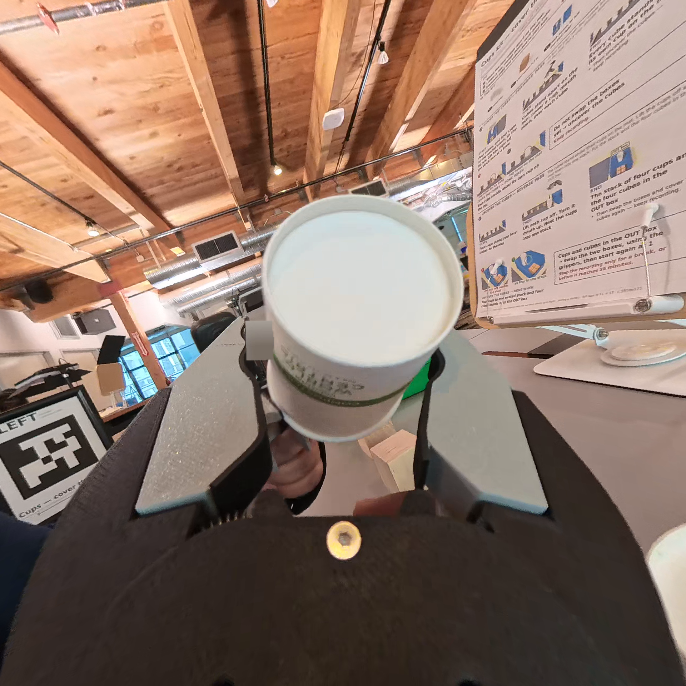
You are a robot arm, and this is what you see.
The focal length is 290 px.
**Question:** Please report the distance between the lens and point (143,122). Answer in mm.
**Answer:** 2785 millimetres.

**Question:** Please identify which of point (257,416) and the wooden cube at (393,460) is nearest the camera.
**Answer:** Point (257,416).

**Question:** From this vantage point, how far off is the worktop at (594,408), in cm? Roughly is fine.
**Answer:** 33 centimetres.

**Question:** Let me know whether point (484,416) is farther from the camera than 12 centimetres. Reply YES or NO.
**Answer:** NO.

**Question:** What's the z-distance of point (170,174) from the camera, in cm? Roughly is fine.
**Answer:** 359 centimetres.

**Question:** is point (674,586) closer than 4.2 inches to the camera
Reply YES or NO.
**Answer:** NO.

